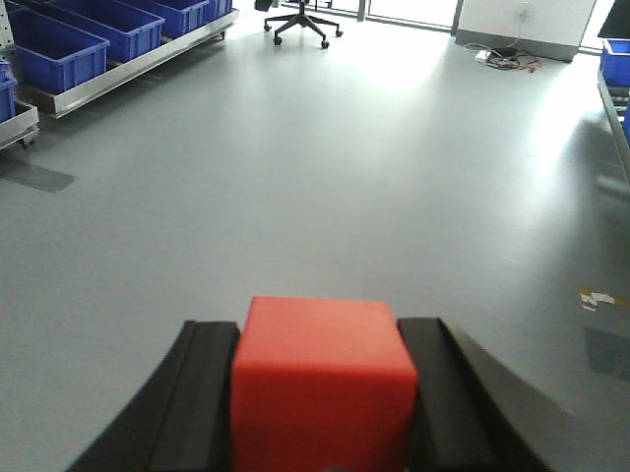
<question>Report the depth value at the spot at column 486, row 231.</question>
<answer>I'd estimate 187.2 centimetres.</answer>
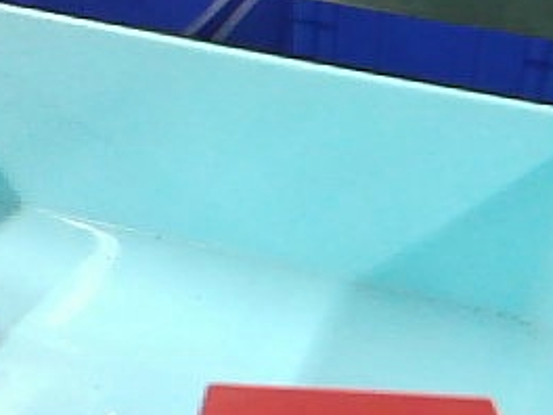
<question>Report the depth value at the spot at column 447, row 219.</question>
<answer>I'd estimate 43.9 centimetres.</answer>
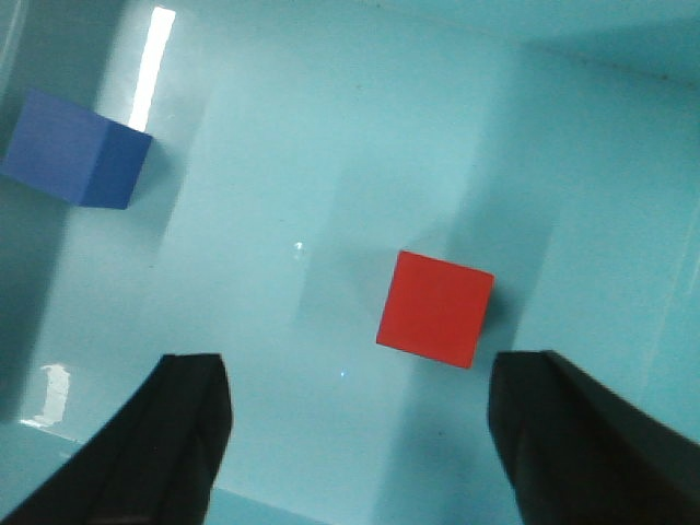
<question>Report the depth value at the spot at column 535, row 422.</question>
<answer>I'd estimate 9.1 centimetres.</answer>
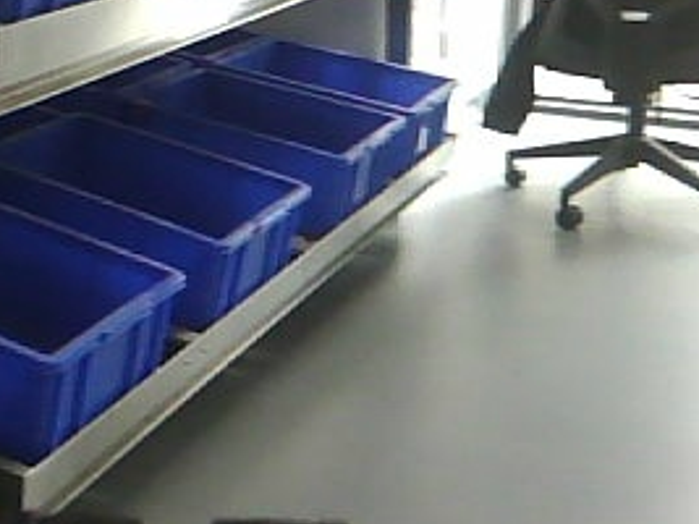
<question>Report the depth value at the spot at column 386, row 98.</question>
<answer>I'd estimate 306.6 centimetres.</answer>
